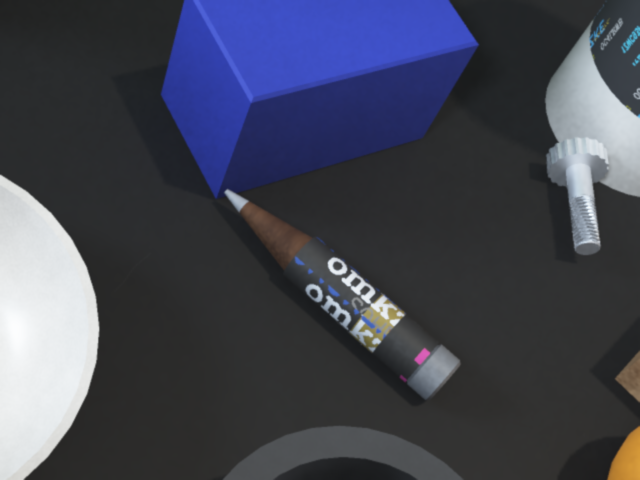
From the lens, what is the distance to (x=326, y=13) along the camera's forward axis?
14.78 inches

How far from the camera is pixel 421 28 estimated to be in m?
0.38

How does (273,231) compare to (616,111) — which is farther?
(616,111)

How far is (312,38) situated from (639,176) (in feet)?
0.52

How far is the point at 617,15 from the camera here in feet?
1.36

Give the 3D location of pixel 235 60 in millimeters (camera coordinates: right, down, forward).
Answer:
(-27, -58, 353)

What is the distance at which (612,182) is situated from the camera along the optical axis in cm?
45.1

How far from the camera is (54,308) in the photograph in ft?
1.11

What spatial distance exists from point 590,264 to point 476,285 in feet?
0.17

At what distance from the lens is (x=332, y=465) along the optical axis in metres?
0.31

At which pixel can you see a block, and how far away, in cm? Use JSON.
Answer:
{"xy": [307, 81], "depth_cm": 35.7}

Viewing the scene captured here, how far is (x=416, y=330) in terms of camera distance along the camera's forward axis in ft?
1.22

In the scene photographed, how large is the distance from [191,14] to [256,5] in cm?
2.2

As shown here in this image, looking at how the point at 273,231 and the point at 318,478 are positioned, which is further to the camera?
the point at 273,231

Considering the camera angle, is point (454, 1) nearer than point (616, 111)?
No

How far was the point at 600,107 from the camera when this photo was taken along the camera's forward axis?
1.415ft

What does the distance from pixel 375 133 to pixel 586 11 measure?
0.15 meters

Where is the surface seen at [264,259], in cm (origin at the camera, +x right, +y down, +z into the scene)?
(-2.0, 0.7, 38.9)
